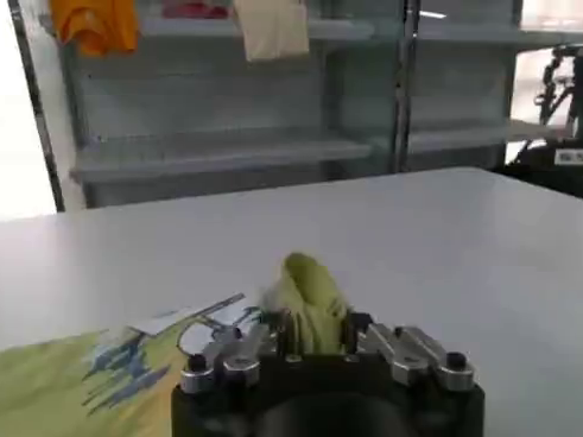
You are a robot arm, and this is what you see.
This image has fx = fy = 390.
Input: Let me know whether pixel (343,292) is farther from the camera than 870 mm.
(1) No
(2) Yes
Output: (1) No
Input: Pick the nearer of pixel (233,191) and pixel (102,259).
(1) pixel (233,191)
(2) pixel (102,259)
Output: (2) pixel (102,259)
Input: depth of pixel (189,58) relative to pixel (387,214), how much more
(1) 812 mm
(2) 399 mm
Output: (1) 812 mm
Input: From the camera, how far is pixel (369,267)?
(1) 395 mm
(2) 557 mm
Output: (1) 395 mm
Input: Is pixel (68,90) out past 600 mm from the camera?
(1) No
(2) Yes
Output: (2) Yes
